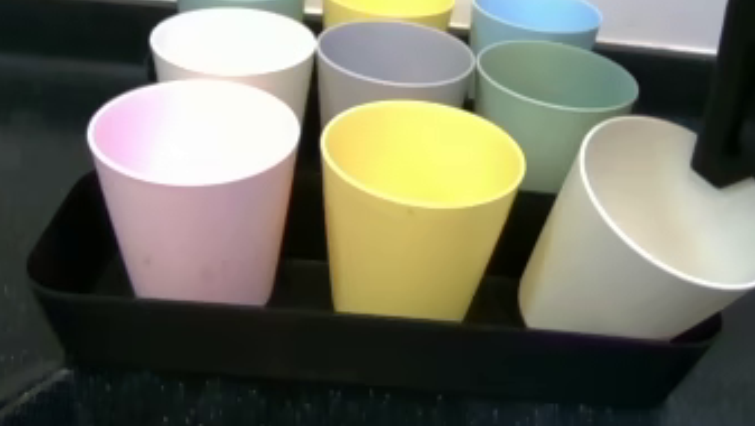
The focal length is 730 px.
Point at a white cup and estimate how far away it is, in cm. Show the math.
Position in the image: (231, 48)
Edges: (153, 29), (309, 72)
Size in the image = sqrt((309 - 153)^2 + (72 - 29)^2) = 162 px
Real size ≈ 7.7 cm
Distance from the camera = focal length * real size / size in the image = 730 * 7.7 / 162 = 34.7 cm
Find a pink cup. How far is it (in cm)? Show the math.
Position in the image: (196, 187)
Edges: (98, 183), (290, 196)
Size in the image = sqrt((290 - 98)^2 + (196 - 183)^2) = 192 px
Real size ≈ 6.7 cm
Distance from the camera = focal length * real size / size in the image = 730 * 6.7 / 192 = 25.5 cm
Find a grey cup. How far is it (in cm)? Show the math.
Position in the image: (393, 61)
Edges: (316, 76), (474, 55)
Size in the image = sqrt((474 - 316)^2 + (76 - 55)^2) = 159 px
Real size ≈ 7.9 cm
Distance from the camera = focal length * real size / size in the image = 730 * 7.9 / 159 = 36.3 cm
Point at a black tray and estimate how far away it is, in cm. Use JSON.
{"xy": [357, 350], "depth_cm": 27.3}
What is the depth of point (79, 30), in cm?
50.3
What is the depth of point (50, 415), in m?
0.09
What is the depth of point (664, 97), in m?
0.53
